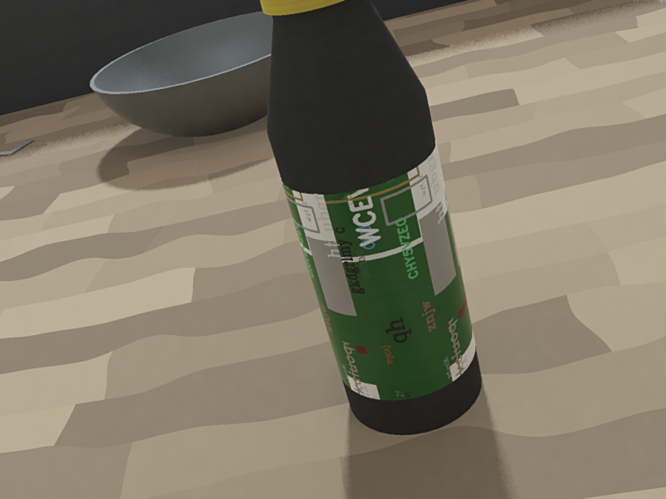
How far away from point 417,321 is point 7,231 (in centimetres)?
35.5

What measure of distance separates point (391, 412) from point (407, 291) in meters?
0.046

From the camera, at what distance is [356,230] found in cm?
21.8

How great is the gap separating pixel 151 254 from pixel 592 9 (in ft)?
1.303

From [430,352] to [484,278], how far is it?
0.090 m

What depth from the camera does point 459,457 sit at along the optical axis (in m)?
0.240

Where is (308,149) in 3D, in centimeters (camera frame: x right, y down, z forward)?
(-0.7, -2.7, 20.8)

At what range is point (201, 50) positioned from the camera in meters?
0.649

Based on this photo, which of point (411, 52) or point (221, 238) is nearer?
point (221, 238)

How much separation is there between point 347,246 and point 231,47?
1.532 ft

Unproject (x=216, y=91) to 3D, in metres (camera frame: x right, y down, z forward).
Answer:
(-0.074, -0.102, 0.504)

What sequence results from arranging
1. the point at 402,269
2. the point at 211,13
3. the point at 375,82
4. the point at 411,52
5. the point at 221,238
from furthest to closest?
the point at 211,13, the point at 411,52, the point at 221,238, the point at 402,269, the point at 375,82

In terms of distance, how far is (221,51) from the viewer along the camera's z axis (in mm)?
649

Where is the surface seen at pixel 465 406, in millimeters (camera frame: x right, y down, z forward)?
(43, 51, 256)

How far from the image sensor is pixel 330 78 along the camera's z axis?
0.663 ft

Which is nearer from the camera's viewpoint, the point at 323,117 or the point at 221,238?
the point at 323,117

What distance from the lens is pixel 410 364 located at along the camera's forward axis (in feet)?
0.786

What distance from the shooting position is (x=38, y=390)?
33.0 cm

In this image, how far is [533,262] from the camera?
0.323m

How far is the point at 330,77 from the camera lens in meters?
0.202

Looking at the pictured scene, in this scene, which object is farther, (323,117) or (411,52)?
(411,52)

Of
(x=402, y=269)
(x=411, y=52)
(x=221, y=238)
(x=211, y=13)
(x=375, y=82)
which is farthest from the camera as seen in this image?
(x=211, y=13)
